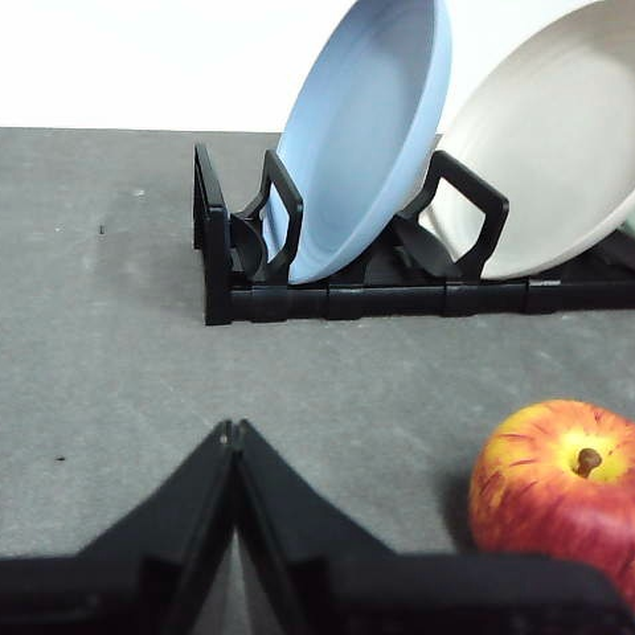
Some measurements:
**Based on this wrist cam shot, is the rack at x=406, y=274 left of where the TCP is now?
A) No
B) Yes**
A) No

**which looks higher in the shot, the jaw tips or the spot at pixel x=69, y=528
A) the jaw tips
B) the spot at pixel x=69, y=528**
A) the jaw tips

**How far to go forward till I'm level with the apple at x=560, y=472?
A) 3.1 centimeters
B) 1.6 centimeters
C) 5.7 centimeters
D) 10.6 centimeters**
C) 5.7 centimeters

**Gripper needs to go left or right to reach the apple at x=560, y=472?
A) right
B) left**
A) right

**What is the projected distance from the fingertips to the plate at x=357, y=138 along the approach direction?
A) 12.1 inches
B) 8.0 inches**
A) 12.1 inches

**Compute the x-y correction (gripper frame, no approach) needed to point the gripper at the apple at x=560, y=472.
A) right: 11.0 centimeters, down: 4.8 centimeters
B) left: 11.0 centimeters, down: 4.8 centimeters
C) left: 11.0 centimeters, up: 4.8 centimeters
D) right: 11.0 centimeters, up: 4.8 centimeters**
A) right: 11.0 centimeters, down: 4.8 centimeters

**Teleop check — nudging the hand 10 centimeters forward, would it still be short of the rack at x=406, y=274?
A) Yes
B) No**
A) Yes

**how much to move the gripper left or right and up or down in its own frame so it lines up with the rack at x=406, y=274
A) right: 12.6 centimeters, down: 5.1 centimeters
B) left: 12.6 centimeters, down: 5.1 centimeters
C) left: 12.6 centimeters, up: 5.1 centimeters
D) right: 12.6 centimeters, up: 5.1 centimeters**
A) right: 12.6 centimeters, down: 5.1 centimeters

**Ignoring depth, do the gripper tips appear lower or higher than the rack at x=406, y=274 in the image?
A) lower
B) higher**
A) lower

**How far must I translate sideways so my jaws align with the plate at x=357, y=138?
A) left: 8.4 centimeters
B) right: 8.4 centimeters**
B) right: 8.4 centimeters

